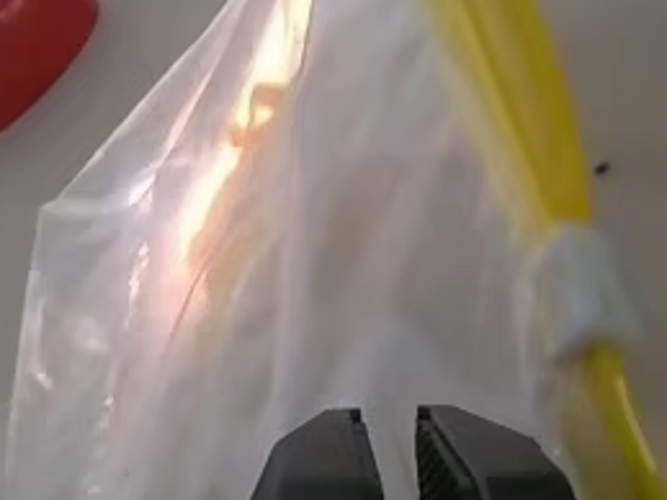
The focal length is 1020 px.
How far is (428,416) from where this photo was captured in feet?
0.292

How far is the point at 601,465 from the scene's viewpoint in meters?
0.089

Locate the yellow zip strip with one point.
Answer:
(498, 68)

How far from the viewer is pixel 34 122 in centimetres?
47.8

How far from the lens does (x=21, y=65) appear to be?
19.73 inches
